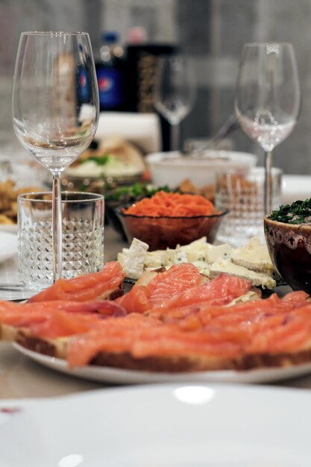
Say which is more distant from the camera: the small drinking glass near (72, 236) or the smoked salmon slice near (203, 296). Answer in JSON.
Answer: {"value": "small drinking glass"}
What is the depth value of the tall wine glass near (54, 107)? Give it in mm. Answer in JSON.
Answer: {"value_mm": 1095}
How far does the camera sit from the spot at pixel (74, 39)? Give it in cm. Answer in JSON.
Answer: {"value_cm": 109.2}
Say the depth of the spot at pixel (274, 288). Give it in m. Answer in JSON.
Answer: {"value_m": 1.147}
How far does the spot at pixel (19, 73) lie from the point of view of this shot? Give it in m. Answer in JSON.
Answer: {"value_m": 1.093}
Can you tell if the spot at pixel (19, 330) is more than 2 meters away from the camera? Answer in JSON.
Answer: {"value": false}
